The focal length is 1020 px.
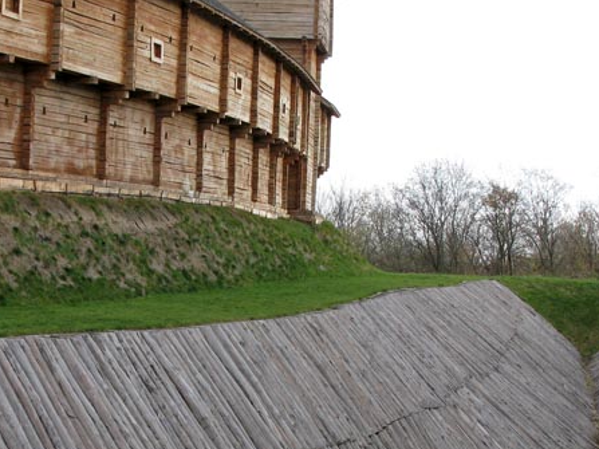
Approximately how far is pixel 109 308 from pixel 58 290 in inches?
195

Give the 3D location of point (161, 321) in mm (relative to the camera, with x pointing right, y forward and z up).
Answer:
(-1600, 11704, -1116)

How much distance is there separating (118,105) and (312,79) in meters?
16.5

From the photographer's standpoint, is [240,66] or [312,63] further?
[312,63]

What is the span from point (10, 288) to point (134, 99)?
9.27m

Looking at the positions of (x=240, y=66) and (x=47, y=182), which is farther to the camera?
(x=240, y=66)

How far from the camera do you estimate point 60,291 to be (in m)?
18.5

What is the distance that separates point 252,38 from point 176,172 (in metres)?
5.84

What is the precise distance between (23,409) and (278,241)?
22569 millimetres

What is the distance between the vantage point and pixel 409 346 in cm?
1615

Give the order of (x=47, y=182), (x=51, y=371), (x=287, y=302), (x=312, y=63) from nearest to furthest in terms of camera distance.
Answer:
(x=51, y=371) → (x=287, y=302) → (x=47, y=182) → (x=312, y=63)

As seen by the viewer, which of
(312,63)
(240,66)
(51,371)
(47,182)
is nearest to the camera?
(51,371)

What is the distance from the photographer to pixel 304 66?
43.1m

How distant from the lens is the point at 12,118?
21274mm

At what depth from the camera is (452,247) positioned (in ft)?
264

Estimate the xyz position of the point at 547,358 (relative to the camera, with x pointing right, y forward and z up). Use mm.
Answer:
(5830, 24538, -3192)

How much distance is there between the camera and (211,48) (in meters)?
28.6

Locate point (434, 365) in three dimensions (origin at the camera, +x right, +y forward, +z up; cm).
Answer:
(214, 1631, -224)

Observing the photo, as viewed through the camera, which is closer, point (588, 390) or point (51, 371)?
point (51, 371)

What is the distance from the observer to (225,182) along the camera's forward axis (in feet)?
103

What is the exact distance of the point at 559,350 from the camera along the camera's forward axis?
1082 inches

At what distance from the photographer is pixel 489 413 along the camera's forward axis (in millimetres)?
16194

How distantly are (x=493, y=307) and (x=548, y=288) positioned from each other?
1196 cm
